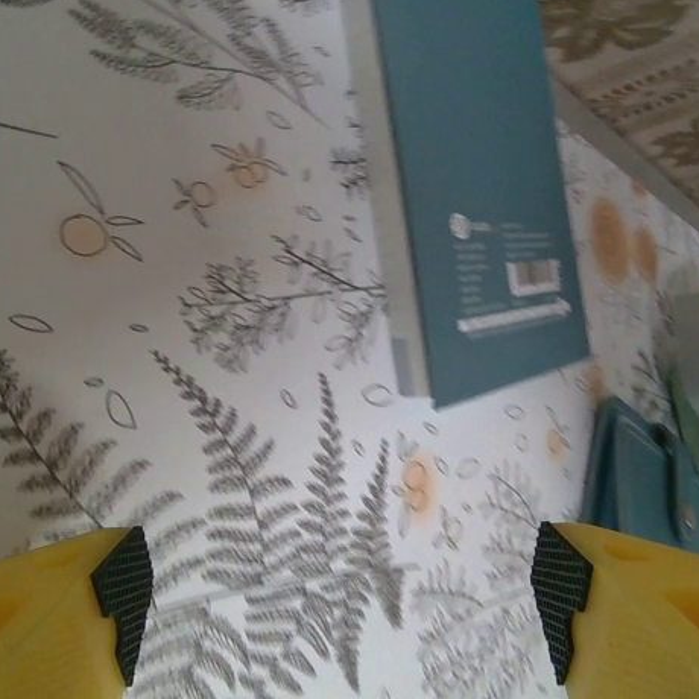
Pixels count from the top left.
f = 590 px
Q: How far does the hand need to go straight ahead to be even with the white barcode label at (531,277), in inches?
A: 4.3 inches
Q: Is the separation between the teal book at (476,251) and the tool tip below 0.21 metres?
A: yes
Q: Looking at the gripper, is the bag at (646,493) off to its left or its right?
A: right
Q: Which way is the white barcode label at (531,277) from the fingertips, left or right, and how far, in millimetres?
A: right by 62 millimetres
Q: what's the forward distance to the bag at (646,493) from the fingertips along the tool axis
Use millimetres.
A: 110 millimetres
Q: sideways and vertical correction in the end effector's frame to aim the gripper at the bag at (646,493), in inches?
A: right by 4.7 inches, down by 3.3 inches
